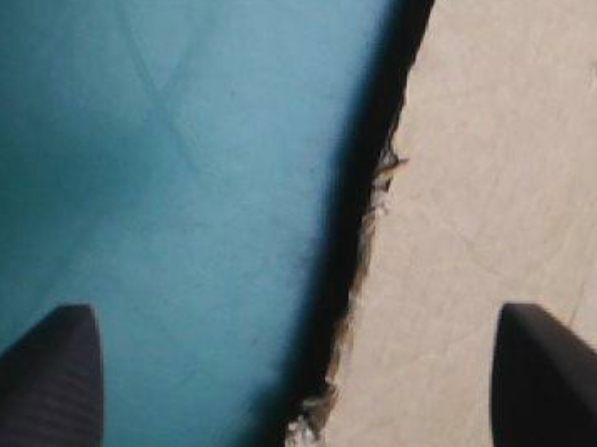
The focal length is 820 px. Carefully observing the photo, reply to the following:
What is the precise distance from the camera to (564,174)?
283mm

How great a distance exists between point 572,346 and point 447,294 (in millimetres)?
170

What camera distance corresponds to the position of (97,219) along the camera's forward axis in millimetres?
231

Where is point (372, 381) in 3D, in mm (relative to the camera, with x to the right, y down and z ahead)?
(23, 49, 263)

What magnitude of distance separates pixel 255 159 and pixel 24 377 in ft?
0.51

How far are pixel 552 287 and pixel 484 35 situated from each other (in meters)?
0.09

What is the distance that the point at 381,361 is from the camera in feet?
0.86

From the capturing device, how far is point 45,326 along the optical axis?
108 mm

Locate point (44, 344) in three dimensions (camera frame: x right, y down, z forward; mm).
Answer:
(-31, 15, 102)

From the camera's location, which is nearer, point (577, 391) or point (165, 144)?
point (577, 391)

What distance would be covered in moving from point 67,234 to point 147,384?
51mm

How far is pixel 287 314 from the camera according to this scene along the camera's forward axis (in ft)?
0.84

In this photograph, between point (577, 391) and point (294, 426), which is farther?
point (294, 426)

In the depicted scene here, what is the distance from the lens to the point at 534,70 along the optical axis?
0.889 ft

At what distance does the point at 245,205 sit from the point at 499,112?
0.09 metres

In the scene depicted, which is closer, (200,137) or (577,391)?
(577,391)

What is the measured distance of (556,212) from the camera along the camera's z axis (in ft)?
0.93

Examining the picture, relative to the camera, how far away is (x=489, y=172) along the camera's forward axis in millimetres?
272

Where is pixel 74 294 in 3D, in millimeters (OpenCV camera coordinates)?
(-62, 20, 233)

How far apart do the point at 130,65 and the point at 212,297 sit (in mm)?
72

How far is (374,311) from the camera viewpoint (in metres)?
0.26
